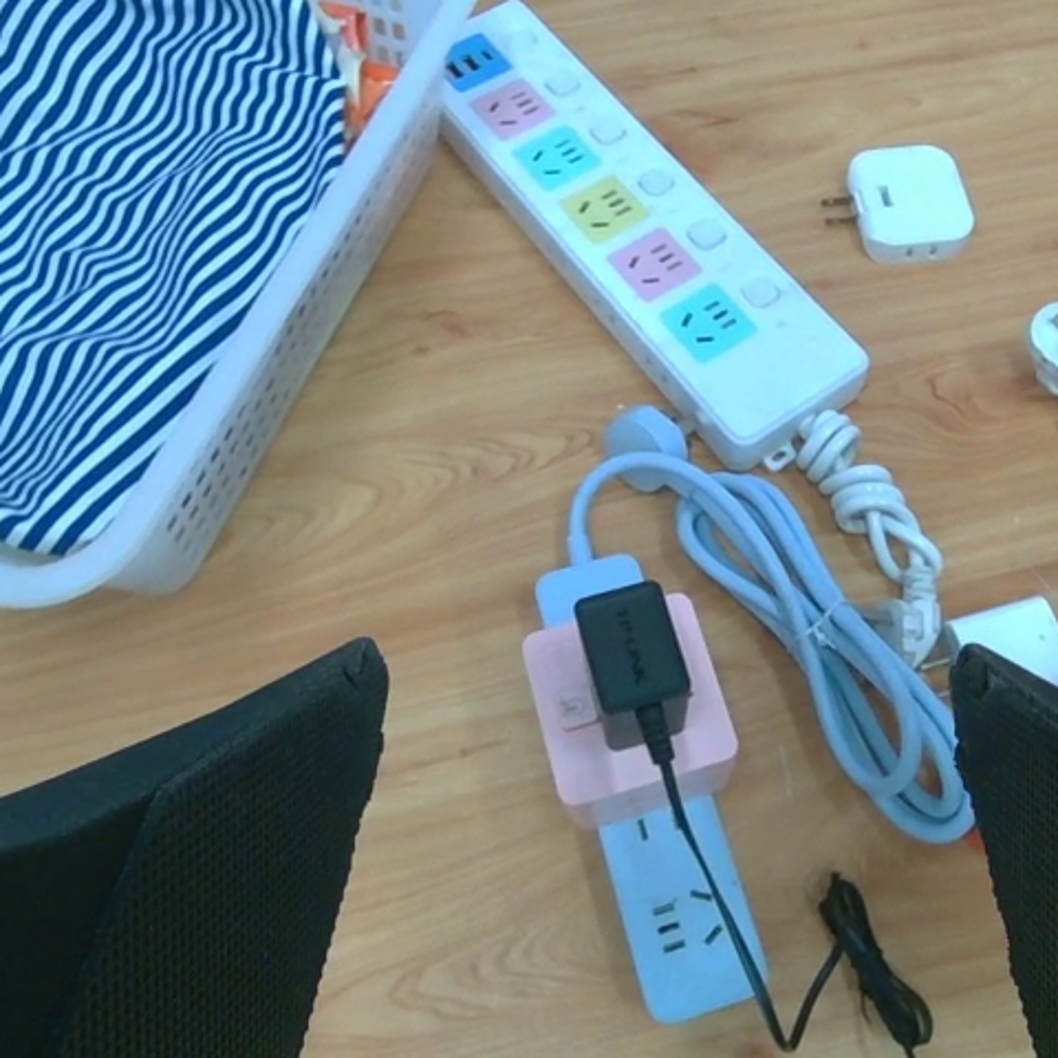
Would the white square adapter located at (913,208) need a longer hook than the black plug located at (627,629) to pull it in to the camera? Yes
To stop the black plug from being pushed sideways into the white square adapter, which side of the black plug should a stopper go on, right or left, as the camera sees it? Right
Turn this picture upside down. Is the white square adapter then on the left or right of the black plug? Left
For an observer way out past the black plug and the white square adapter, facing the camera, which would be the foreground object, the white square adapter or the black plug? The white square adapter
